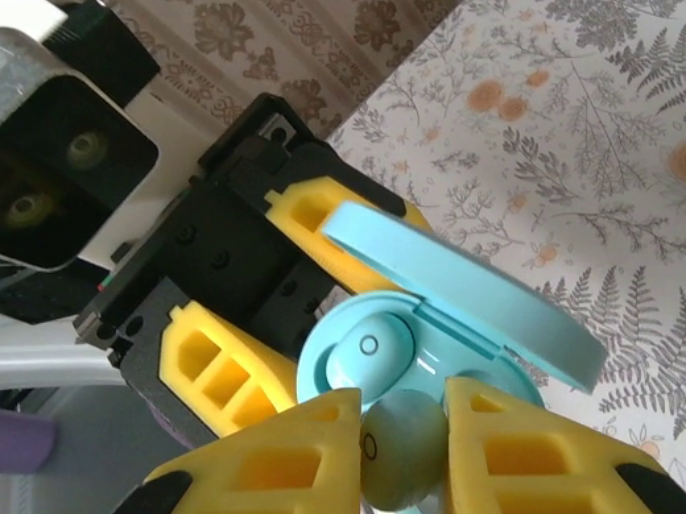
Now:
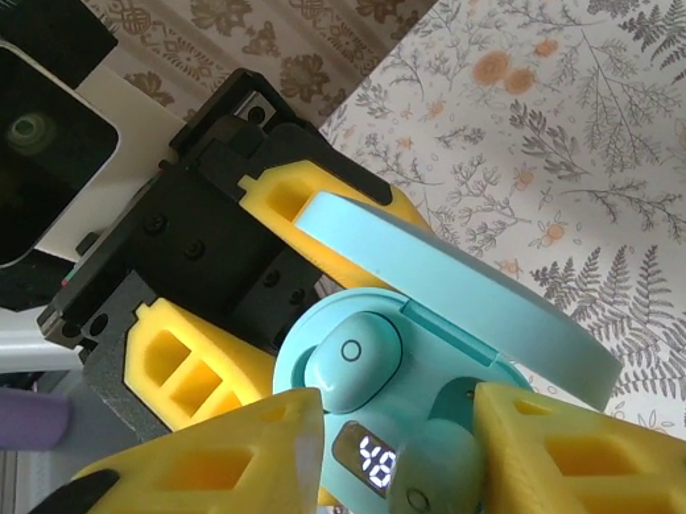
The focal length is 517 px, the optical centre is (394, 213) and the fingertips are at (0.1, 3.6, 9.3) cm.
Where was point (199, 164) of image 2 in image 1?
[229, 179]
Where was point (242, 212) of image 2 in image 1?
[266, 224]
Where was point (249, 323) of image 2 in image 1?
[267, 329]
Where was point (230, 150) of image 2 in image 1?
[256, 167]
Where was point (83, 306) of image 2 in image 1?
[118, 309]
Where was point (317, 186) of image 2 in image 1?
[337, 199]
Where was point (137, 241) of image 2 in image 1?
[169, 251]
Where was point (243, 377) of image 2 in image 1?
[269, 373]
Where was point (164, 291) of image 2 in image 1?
[195, 296]
